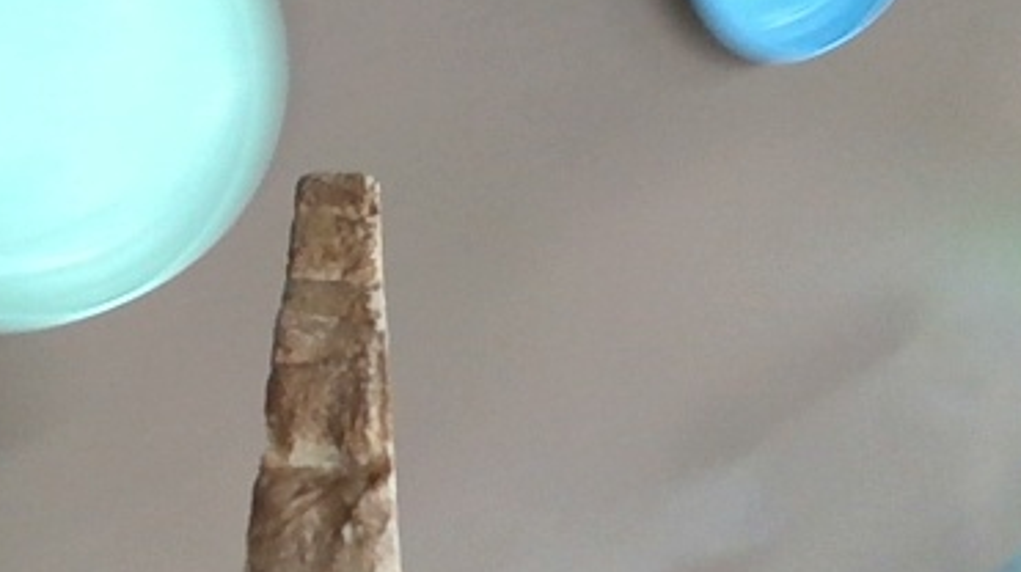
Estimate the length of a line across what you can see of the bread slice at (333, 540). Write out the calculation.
Real size ≈ 1.9 cm
Edge pixels: (249, 540), (397, 540)
Size in pixels = 397 - 249 = 148 px
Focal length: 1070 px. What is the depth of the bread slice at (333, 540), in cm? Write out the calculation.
Distance = focal length × real size / size in pixels = 1070 × 1.9 / 148 = 13.7 cm
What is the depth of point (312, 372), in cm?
15.2
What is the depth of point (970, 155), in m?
0.78
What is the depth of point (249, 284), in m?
0.52
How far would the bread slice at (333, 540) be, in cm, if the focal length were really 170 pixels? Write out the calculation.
Distance = focal length × real size / size in pixels = 170 × 1.9 / 148 = 2.2 cm
